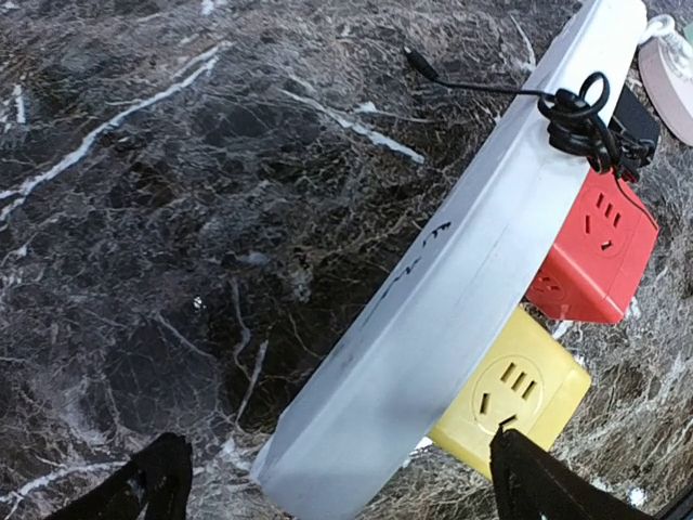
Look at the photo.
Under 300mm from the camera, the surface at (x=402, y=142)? Yes
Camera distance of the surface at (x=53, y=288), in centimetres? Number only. 16.8
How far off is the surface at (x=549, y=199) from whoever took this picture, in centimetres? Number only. 10.6
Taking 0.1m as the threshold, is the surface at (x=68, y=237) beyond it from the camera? Yes
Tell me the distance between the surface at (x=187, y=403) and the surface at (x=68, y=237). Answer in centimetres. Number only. 11.4
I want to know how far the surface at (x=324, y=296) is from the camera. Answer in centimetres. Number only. 17.8
